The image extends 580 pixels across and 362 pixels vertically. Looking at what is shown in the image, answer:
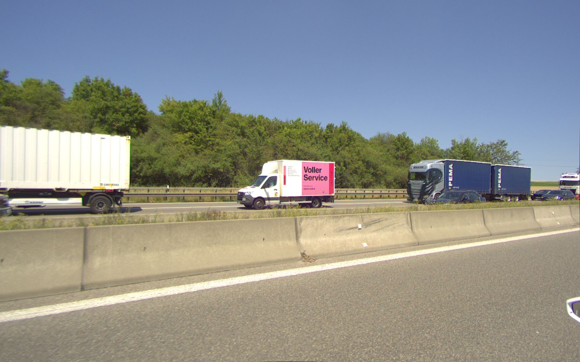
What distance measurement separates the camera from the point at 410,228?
776cm

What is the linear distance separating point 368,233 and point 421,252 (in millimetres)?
1182

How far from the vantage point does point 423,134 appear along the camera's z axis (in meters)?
77.7

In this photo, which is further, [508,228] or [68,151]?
[68,151]

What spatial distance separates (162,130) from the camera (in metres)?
37.9

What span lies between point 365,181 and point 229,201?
30706 mm

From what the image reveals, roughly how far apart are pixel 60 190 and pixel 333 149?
3773cm

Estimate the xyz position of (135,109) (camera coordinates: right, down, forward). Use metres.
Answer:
(-19.77, -8.88, 37.52)

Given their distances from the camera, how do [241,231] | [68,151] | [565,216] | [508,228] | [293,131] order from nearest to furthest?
1. [241,231]
2. [508,228]
3. [565,216]
4. [68,151]
5. [293,131]

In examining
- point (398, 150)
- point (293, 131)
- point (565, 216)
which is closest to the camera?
point (565, 216)

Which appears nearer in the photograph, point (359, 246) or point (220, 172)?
point (359, 246)

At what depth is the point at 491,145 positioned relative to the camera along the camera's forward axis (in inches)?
2577

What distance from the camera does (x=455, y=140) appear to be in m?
76.2

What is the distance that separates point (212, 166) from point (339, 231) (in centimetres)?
3030

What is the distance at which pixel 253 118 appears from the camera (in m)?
44.1

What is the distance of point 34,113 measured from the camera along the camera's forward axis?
114 ft

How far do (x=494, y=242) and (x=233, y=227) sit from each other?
22.6 feet

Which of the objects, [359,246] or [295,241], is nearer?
[295,241]

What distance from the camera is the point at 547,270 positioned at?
211 inches

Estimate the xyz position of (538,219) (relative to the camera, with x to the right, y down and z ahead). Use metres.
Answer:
(9.52, 1.33, 11.51)

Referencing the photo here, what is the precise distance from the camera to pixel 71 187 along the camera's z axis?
16014 millimetres

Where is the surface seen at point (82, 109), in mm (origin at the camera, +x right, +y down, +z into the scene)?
(-25283, -8606, 35819)

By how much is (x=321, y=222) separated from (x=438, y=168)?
25046 millimetres
